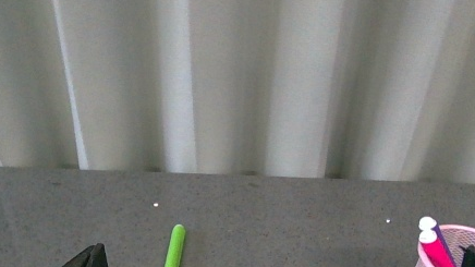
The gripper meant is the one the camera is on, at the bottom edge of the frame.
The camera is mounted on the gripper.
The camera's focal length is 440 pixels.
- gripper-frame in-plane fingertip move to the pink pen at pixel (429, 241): right by 158 mm, then down by 172 mm
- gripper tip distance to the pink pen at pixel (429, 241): 321 mm
